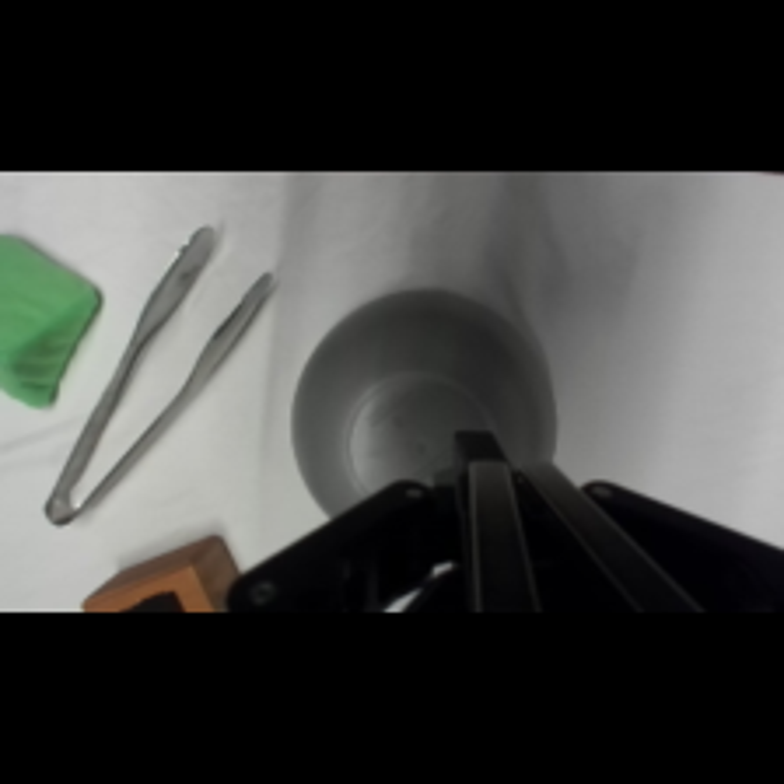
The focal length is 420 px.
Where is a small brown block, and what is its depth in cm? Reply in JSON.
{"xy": [201, 575], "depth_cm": 27.4}
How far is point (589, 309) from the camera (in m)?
0.265
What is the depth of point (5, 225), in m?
0.284
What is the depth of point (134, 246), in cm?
28.0
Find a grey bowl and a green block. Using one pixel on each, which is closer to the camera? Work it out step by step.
Grey bowl: pixel (386, 397), depth ≈ 22.7 cm
Green block: pixel (47, 309), depth ≈ 26.3 cm
Comparison: 22.7 < 26.3
Closer to the camera: grey bowl
